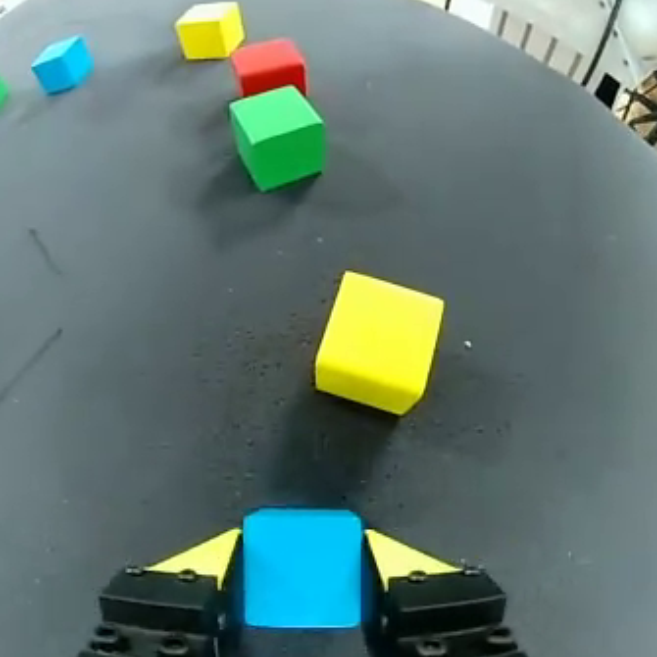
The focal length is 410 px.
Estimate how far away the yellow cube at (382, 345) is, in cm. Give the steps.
Actual size: about 3.0 cm
Edge pixels: (326, 328), (432, 361)
Size in pixels = sqrt((432 - 326)^2 + (361 - 328)^2) = 111 px
Depth = focal length * actual size / size in pixels = 410 * 3.0 / 111 = 11.1 cm
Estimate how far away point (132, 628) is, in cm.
6.2
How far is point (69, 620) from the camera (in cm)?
11.9
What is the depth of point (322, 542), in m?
0.102
